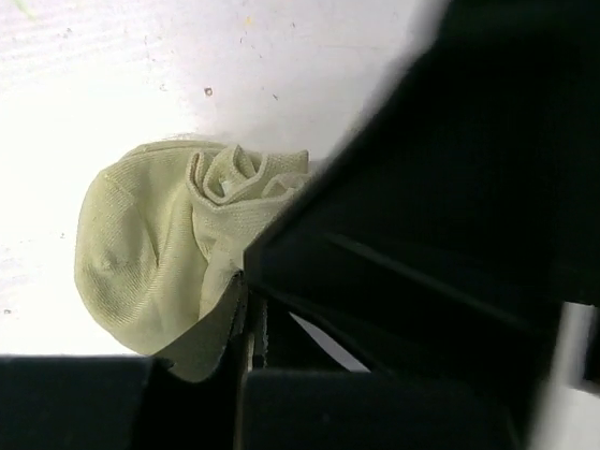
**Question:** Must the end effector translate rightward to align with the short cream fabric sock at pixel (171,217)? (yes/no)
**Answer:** no

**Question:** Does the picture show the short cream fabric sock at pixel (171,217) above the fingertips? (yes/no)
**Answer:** yes

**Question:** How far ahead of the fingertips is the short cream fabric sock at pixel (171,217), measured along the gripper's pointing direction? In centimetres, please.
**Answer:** 2.1

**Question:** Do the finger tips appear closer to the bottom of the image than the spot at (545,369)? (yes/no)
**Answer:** no

